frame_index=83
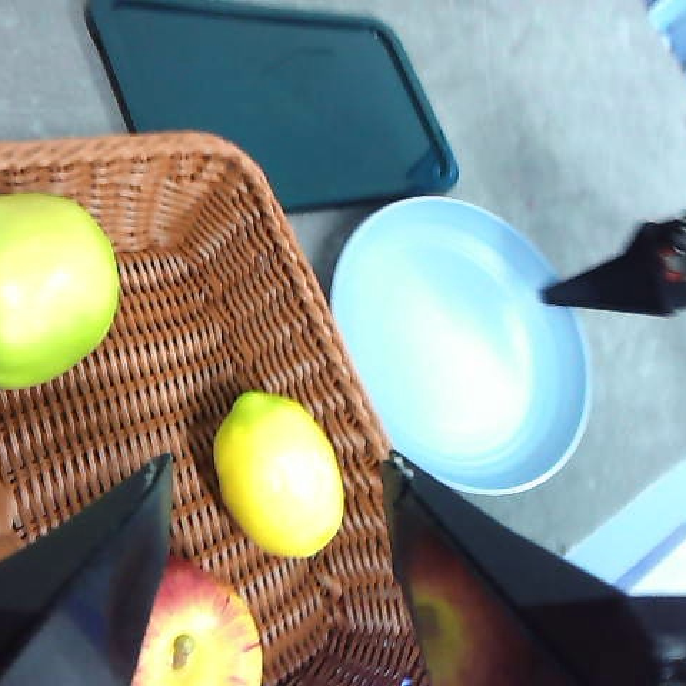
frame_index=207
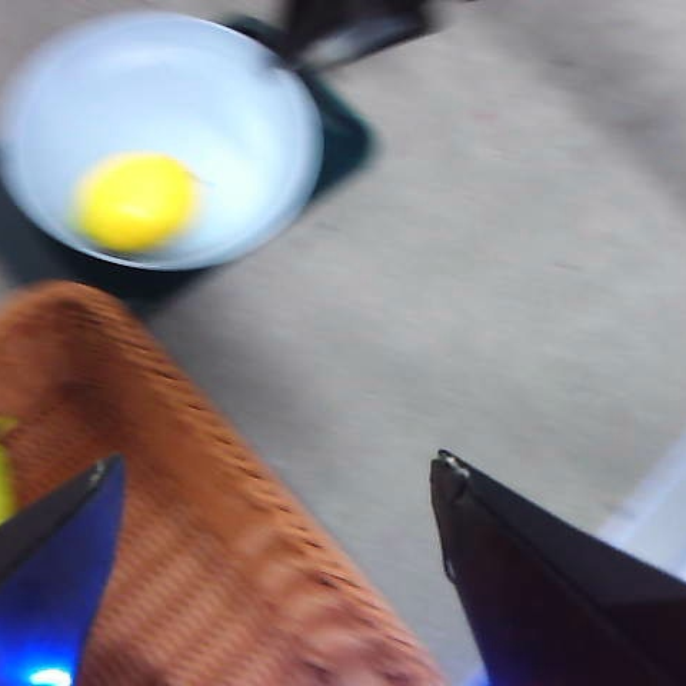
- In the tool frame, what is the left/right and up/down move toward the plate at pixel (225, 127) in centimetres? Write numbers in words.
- left by four centimetres, up by five centimetres
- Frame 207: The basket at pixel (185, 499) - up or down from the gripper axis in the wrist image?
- down
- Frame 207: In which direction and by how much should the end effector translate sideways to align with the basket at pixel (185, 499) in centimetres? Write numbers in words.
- left by five centimetres
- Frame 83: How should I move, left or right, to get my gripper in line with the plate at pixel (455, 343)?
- right
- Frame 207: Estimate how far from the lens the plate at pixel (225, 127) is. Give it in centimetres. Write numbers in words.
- forty-eight centimetres
